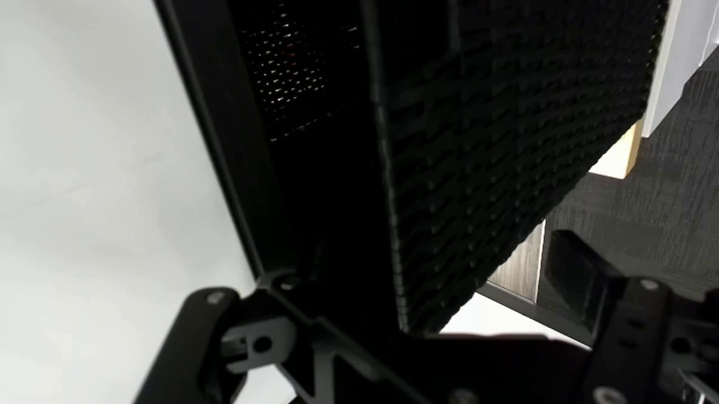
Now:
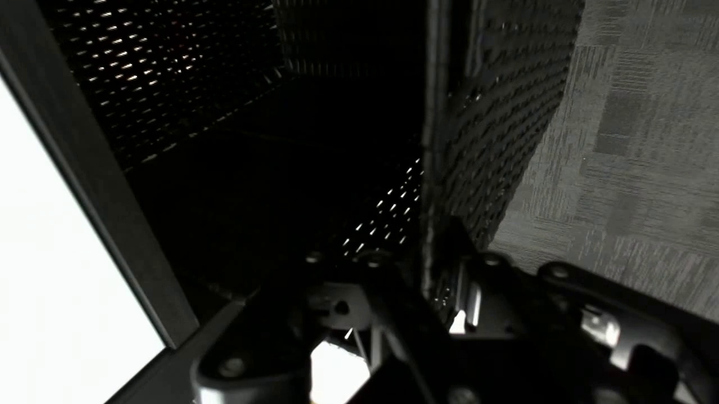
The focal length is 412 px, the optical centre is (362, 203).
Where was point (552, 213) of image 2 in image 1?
[686, 264]
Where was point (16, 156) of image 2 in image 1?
[190, 182]
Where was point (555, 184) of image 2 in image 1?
[692, 231]
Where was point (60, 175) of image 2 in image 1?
[227, 204]
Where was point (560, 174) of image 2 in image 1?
[700, 220]
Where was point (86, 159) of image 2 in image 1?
[254, 187]
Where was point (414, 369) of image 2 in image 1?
on the gripper
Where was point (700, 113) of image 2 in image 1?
out of view
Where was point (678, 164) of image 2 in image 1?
out of view
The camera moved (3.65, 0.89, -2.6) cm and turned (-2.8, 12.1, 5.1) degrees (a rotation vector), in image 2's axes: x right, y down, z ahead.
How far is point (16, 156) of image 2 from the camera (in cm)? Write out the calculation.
Same point in image 1: (190, 182)
Lens distortion: small
Corrected for the turn = (190, 182) rotated by (2.8, -12.1, -5.1) degrees = (73, 179)
Parallax in x = 73 - 16 = 57 px
Pixels from centre = 73 - 362 = -289 px
Depth = (focal length * move right - pixels from centre * move ahead) / parallax = (412 * 3.65 - (-289) * (-2.6)) / 57 = (1503.8 - 751.4) / 57 = 752.4 / 57 = 13.2 cm
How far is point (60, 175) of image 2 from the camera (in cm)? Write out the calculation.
Same point in image 1: (227, 204)
Lens distortion: small
Corrected for the turn = (227, 204) rotated by (2.8, -12.1, -5.1) degrees = (122, 200)
Parallax in x = 122 - 60 = 62 px
Pixels from centre = 122 - 362 = -240 px
Depth = (focal length * move right - pixels from centre * move ahead) / parallax = (412 * 3.65 - (-240) * (-2.6)) / 62 = (1503.8 - 624) / 62 = 879.8 / 62 = 14.2 cm
